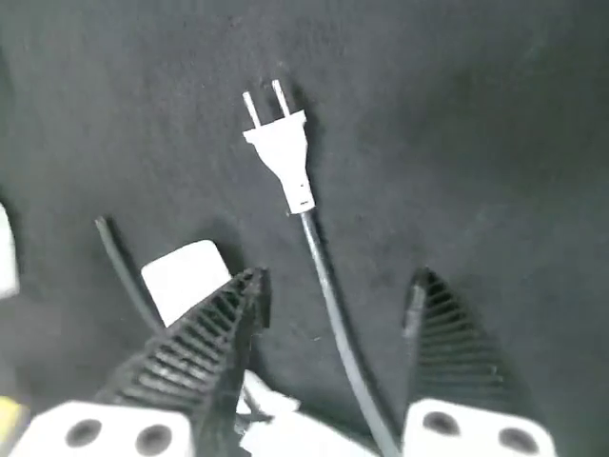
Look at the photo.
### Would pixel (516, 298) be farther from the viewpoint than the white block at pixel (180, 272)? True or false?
false

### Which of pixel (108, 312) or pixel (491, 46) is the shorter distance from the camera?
pixel (491, 46)

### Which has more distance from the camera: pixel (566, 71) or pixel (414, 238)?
pixel (414, 238)

